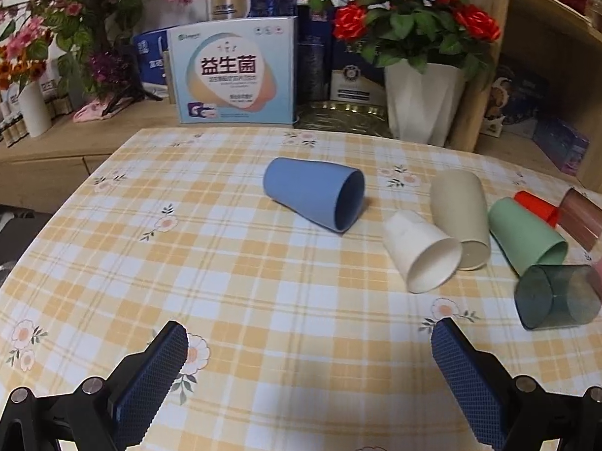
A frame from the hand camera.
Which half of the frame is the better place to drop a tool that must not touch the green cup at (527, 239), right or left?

left

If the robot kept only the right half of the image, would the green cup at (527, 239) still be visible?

yes

